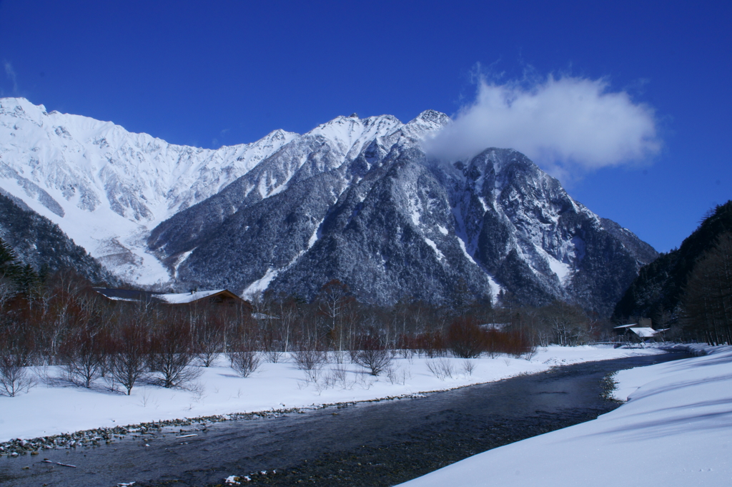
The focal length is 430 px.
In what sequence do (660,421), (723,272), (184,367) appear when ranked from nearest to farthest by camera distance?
(660,421)
(184,367)
(723,272)

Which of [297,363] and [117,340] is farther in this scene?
[297,363]

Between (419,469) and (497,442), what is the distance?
4.99m

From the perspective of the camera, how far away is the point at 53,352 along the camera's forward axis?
34938 mm

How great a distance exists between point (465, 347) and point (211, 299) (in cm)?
4022

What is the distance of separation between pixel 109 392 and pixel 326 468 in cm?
1842

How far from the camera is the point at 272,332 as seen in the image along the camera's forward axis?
61812 millimetres

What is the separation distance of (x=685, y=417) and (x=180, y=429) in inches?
804

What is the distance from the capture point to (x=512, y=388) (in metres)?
36.2

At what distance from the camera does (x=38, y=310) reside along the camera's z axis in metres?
44.1

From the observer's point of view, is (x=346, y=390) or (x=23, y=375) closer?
(x=23, y=375)

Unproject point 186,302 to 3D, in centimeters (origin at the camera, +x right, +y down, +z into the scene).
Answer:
(-2860, 936, 6812)

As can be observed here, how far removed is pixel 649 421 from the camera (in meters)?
12.2

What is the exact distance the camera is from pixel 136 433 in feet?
65.6

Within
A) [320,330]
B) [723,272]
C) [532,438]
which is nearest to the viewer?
[532,438]

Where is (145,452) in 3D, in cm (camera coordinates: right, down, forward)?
(-863, 817, 1670)

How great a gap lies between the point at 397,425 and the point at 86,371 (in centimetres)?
2004

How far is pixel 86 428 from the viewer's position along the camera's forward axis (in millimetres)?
20469

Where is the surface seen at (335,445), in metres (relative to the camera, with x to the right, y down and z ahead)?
(-1.28, 8.49, 17.91)

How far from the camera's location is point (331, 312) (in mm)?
73250

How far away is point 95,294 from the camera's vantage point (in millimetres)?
59219

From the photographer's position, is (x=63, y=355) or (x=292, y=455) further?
(x=63, y=355)

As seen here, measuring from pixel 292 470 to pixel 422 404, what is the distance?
1602cm
